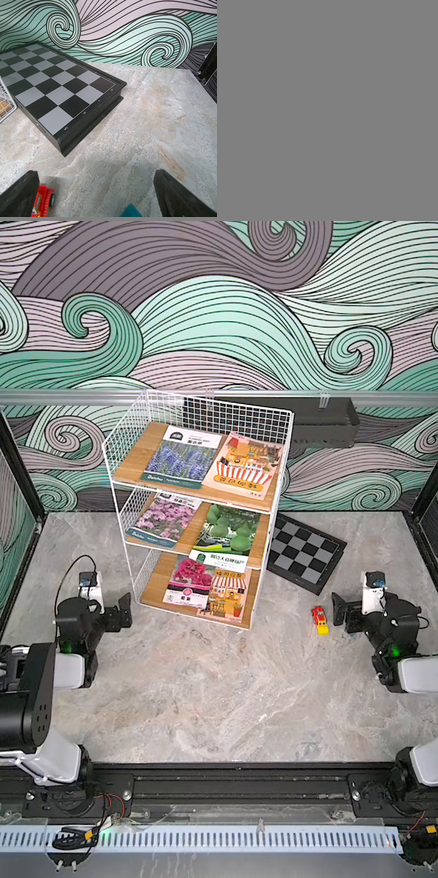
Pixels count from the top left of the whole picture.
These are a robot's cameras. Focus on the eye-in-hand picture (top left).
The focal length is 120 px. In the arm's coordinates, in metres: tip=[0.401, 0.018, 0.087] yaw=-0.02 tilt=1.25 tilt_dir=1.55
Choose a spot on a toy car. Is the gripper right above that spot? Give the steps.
Toy car: at (45, 199)
Where the gripper would land: (91, 201)
Offset right in the image ~ -0.056 m
Offset up in the image ~ -0.002 m
Image right, in the arm's axes = (cos(yaw), sin(yaw)) = (cos(-0.02), sin(-0.02)) = (1.000, -0.020)
Image up, in the arm's axes = (-sin(yaw), cos(yaw)) = (0.020, 1.000)
Move = offset right * image right + offset up * image up = -0.056 * (1.000, -0.020) + (-0.002) * (0.020, 1.000) = (-0.056, -0.001) m
New position = tip + move = (0.401, 0.018) + (-0.056, -0.001) = (0.345, 0.017) m
Distance to move = sqrt((-0.056)**2 + (-0.001)**2) = 0.056 m
Lined up (within 0.02 m)? 0.056 >= 0.02, so no
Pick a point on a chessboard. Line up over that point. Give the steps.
Chessboard: at (52, 88)
Where the gripper would land: (91, 201)
Offset right in the image ~ -0.088 m
Offset up in the image ~ 0.179 m
Image right, in the arm's axes = (cos(yaw), sin(yaw)) = (cos(-0.02), sin(-0.02)) = (1.000, -0.020)
Image up, in the arm's axes = (-sin(yaw), cos(yaw)) = (0.020, 1.000)
Move = offset right * image right + offset up * image up = -0.088 * (1.000, -0.020) + 0.179 * (0.020, 1.000) = (-0.084, 0.181) m
New position = tip + move = (0.401, 0.018) + (-0.084, 0.181) = (0.317, 0.199) m
Distance to move = sqrt((-0.084)**2 + 0.181**2) = 0.200 m
Lined up already (within 0.02 m)? 0.200 >= 0.02, so no
